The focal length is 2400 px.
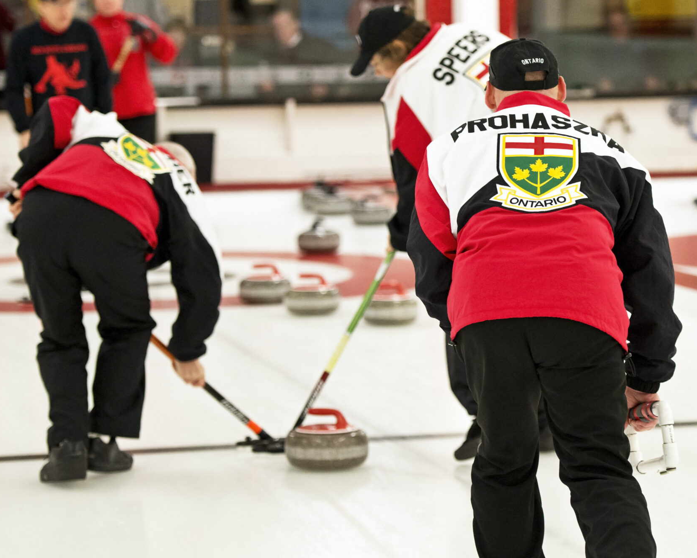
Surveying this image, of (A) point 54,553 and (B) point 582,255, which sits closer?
(B) point 582,255

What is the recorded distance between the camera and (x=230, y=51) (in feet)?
90.1

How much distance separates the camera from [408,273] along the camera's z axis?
13481 millimetres

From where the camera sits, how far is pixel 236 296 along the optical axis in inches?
488

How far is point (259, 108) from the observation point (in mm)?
26865

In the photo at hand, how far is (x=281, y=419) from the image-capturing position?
7593mm

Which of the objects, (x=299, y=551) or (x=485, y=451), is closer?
(x=485, y=451)

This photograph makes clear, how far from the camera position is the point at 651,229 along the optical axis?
13.8 ft

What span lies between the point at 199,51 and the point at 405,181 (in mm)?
21211

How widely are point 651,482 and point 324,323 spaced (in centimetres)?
481

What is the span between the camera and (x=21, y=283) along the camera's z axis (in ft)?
43.0

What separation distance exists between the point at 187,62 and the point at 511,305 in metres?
23.5

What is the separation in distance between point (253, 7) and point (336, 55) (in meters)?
1.11

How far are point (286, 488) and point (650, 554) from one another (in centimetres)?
241

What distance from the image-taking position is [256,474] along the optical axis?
646 centimetres

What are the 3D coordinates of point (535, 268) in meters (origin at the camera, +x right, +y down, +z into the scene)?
(0.31, -0.02, 3.93)

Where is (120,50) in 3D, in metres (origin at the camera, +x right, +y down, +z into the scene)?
(-1.39, -1.39, 14.58)

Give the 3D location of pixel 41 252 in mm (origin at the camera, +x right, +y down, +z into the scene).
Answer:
(-783, -66, 6113)

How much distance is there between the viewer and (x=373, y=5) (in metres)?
27.5

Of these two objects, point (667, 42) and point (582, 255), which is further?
point (667, 42)

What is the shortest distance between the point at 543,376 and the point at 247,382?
15.4ft

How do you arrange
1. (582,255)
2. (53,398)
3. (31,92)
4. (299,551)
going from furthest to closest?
1. (31,92)
2. (53,398)
3. (299,551)
4. (582,255)

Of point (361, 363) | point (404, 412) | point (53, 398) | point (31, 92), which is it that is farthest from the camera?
point (31, 92)
